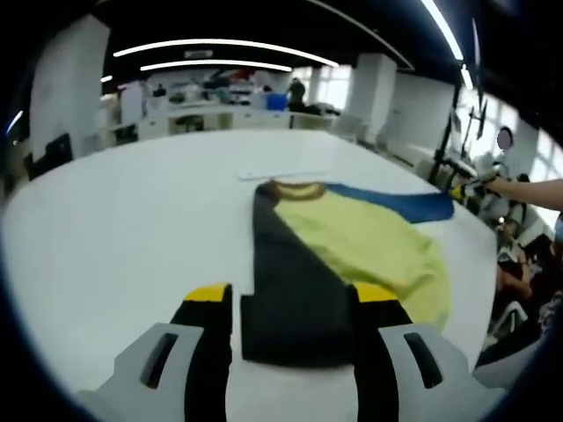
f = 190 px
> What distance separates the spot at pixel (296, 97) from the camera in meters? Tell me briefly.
3.91 meters or so.
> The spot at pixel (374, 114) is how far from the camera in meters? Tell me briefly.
Looks like 3.48 meters.
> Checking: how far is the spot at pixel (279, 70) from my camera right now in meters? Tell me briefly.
Estimated at 4.99 meters.
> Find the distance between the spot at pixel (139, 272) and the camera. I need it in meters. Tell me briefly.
0.17 meters.
